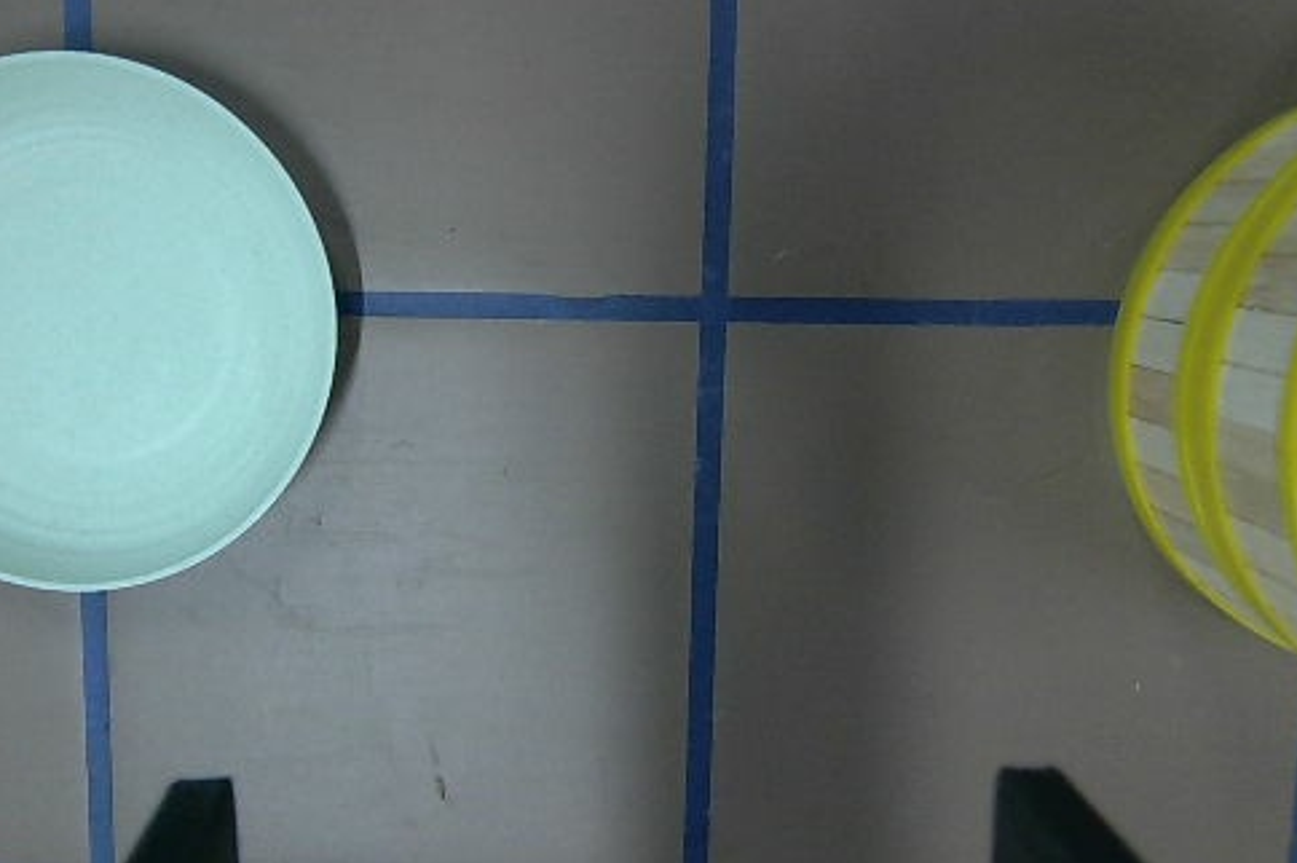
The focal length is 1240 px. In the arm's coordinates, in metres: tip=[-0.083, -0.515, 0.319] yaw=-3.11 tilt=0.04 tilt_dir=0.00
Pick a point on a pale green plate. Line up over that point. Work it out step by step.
Pale green plate: pixel (71, 306)
Where the gripper would land: (574, 419)
Error right in the image ~ -0.193 m
Error up in the image ~ 0.045 m
Image right, in the arm's axes = (cos(yaw), sin(yaw)) = (cos(-3.11), sin(-3.11)) = (-1.000, -0.032)
Image up, in the arm's axes = (-sin(yaw), cos(yaw)) = (0.032, -1.000)
Move = error right * image right + error up * image up = -0.193 * (-1.000, -0.032) + 0.045 * (0.032, -1.000) = (0.194, -0.039) m
Goal = tip + move = (-0.083, -0.515) + (0.194, -0.039) = (0.111, -0.554) m
Distance to move = sqrt(0.194**2 + (-0.039)**2) = 0.198 m
Lined up to begin with (within 0.02 m)? 0.198 >= 0.02, so no
